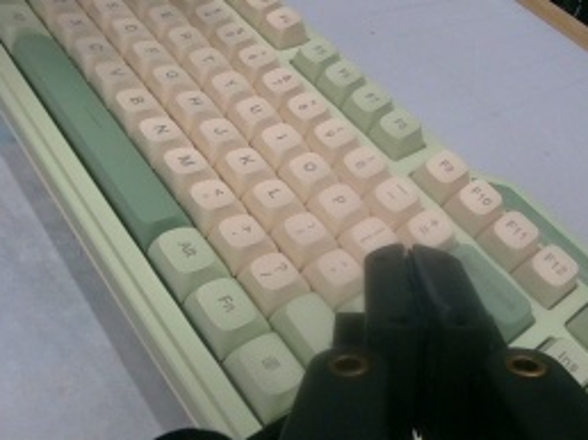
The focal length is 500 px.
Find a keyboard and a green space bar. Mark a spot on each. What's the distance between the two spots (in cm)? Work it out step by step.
Keyboard: pixel (235, 163), depth ≈ 18.1 cm
Green space bar: pixel (142, 201), depth ≈ 16.3 cm
Difference in the image plane ≈ 3.1 cm
Depth difference = 18.1 − 16.3 = 1.8 cm
Straight-line distance = √(difference in the image plane² + depth difference²) = √(3.1² + 1.8²) = 3.6 cm
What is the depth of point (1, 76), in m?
0.194
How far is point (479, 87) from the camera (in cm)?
31.8
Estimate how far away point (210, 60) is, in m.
0.214
